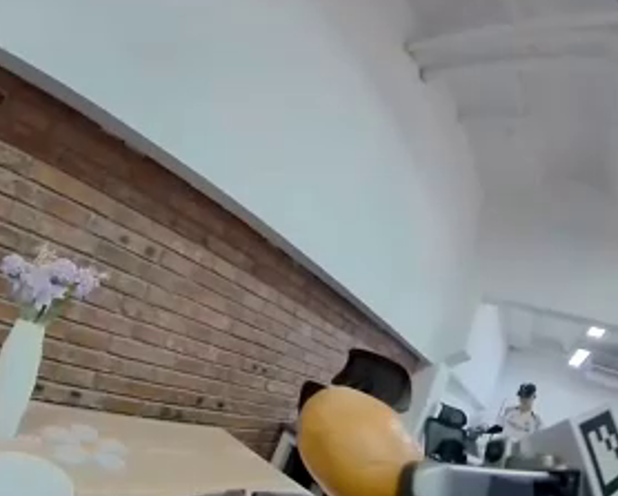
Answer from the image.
For pixel x=152, y=127 versus pixel x=41, y=425, the deeper object is pixel x=152, y=127.
The distance between the camera and pixel x=21, y=205 comes out to six hundred thirty-nine millimetres.
From the viewpoint of this photo, pixel x=363, y=165 is one thousand five hundred twenty millimetres away.
Depth-wise, pixel x=499, y=399 exceeds pixel x=223, y=330 by four thousand five hundred forty-four millimetres.
By my estimate, pixel x=247, y=130 is one thousand eight millimetres from the camera.
